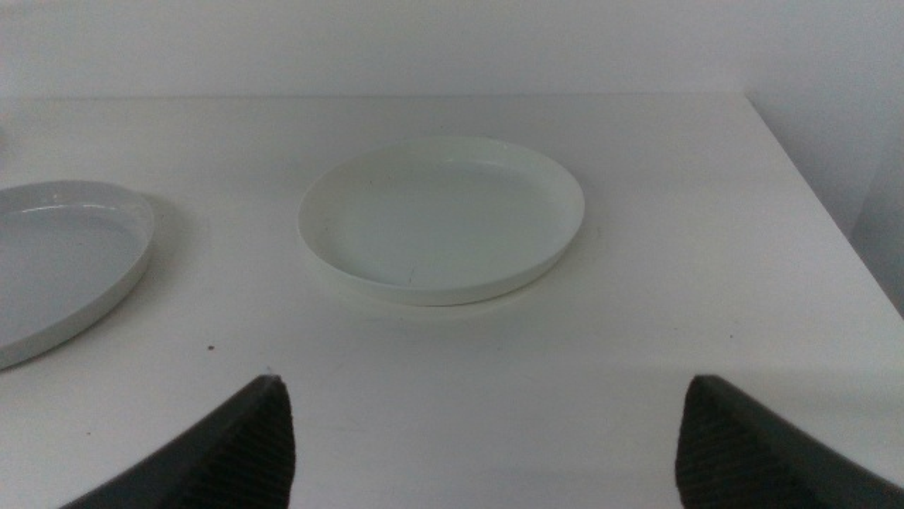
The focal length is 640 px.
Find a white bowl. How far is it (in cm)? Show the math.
Pixel: (441, 217)
Edges: (298, 221), (582, 221)
Span in the image = 582 - 298 = 284 px
True span: about 17.9 cm
Depth = focal length * true span / span in the image = 640 * 17.9 / 284 = 40.3 cm
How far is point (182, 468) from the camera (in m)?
0.08
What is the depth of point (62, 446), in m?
0.29
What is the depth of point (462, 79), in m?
0.61
